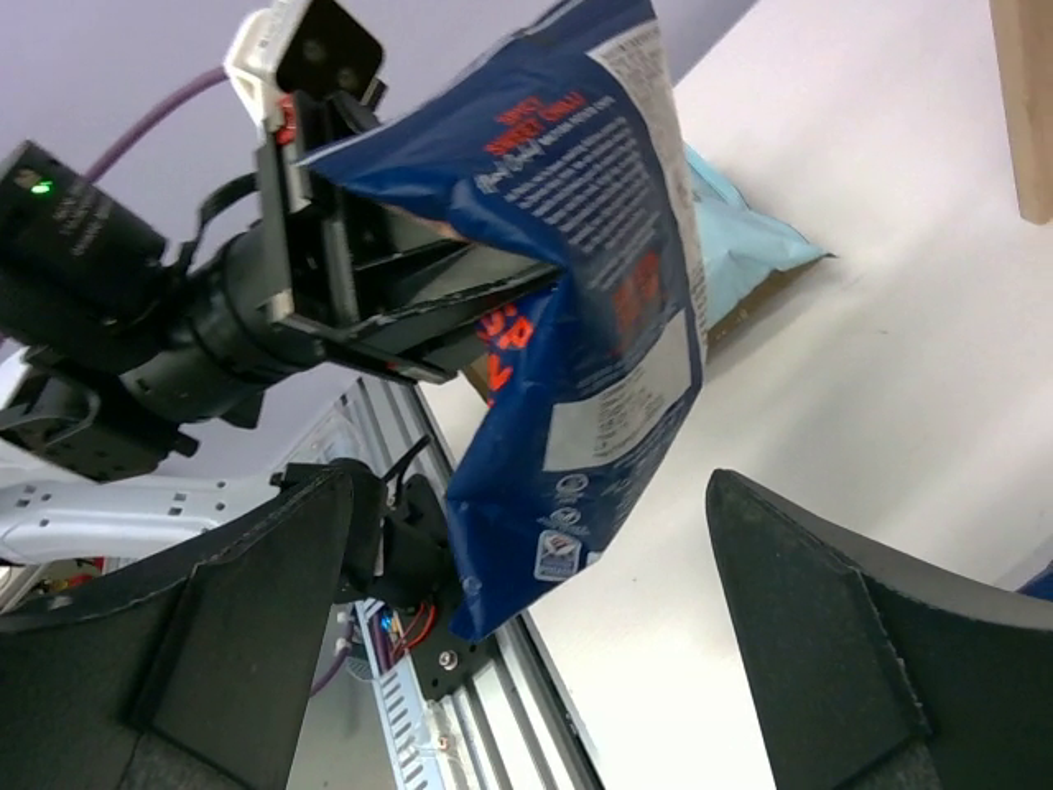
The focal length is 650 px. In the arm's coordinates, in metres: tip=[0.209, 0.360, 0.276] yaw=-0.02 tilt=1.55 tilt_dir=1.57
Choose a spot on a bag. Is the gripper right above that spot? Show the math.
Bag: at (547, 157)
Going straight down, the gripper lands at: (847, 705)
Error right in the picture ≈ 0.036 m (as if seen from straight overhead; perspective puts the point's pixel left of the landing spot)
Error up in the picture ≈ 0.049 m
Picture right, in the arm's axes = (cos(yaw), sin(yaw)) = (cos(-0.02), sin(-0.02)) = (1.000, -0.020)
Picture up, in the arm's axes = (-sin(yaw), cos(yaw)) = (0.020, 1.000)
Move = error right × picture right + error up × picture up = 0.036 × (1.000, -0.020) + 0.049 × (0.020, 1.000) = (0.037, 0.048) m
Target = tip + move = (0.209, 0.360) + (0.037, 0.048) = (0.246, 0.408) m
Distance to move = √(0.037² + 0.048²) = 0.061 m
Lined up (within 0.02 m)? 0.061 ≥ 0.02, so no
